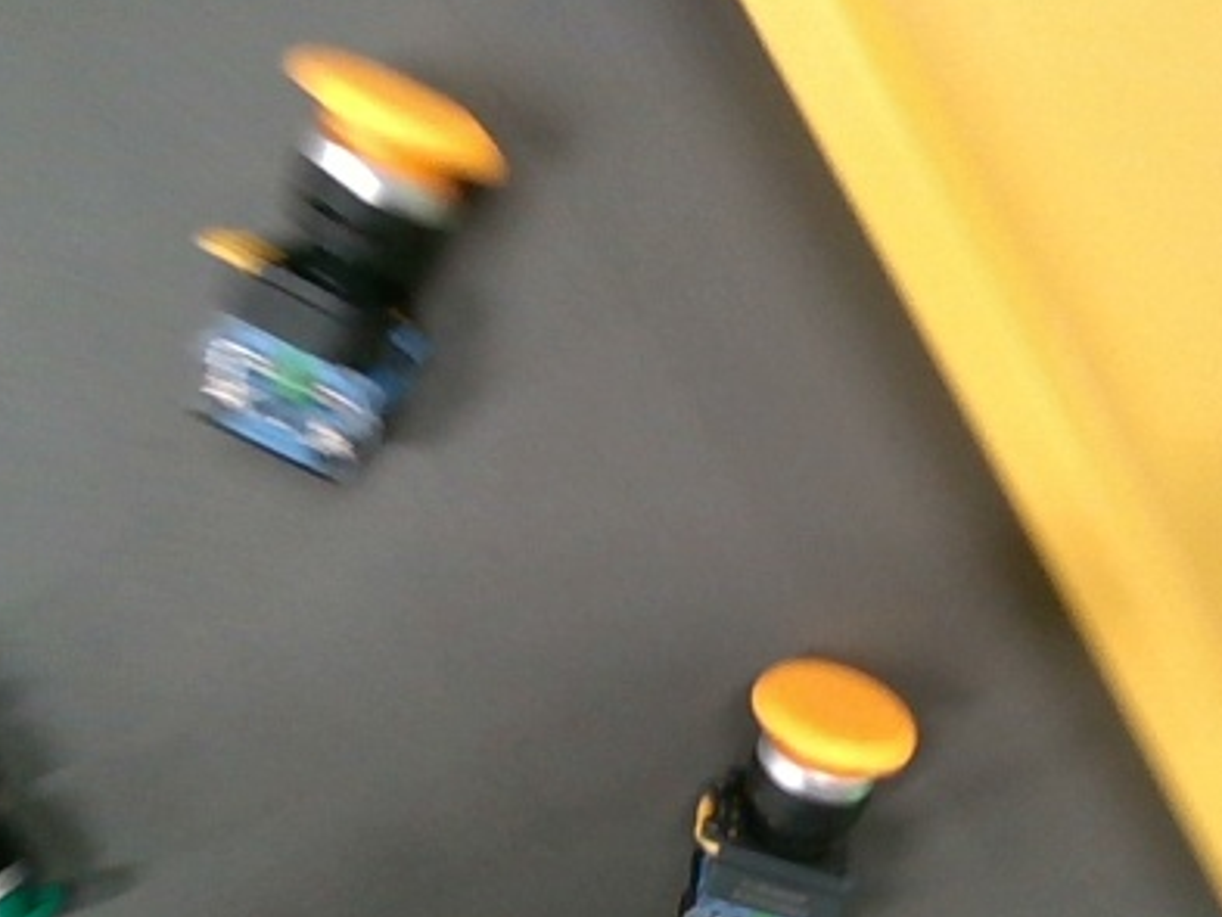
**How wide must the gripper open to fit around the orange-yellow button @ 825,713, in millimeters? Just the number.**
38

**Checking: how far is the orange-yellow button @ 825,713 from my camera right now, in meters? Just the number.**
0.271

